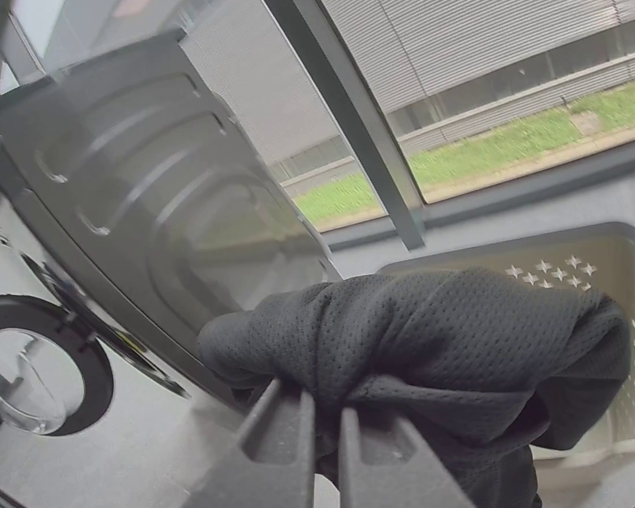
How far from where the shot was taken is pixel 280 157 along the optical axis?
3.387ft

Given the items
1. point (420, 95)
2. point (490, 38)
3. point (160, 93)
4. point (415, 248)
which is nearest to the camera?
point (160, 93)

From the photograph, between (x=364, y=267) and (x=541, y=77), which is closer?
(x=541, y=77)

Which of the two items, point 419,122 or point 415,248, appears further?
point 415,248

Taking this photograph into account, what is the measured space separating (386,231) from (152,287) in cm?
81.0

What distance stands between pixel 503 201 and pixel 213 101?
0.820 meters

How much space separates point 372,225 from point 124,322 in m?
0.883

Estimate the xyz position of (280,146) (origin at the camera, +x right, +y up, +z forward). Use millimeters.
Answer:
(-132, 371, 987)

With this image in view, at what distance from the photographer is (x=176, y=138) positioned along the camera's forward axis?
416mm

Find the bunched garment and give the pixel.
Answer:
(434,349)

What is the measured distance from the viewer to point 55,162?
0.900 ft

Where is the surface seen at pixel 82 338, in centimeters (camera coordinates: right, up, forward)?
(-58.9, -24.0, 64.7)

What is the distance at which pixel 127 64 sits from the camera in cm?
34.5

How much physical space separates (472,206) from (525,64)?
0.437 meters

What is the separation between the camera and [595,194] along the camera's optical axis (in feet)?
2.098

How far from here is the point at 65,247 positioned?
28.7cm

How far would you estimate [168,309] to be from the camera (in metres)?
0.386

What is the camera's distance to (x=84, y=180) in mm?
305
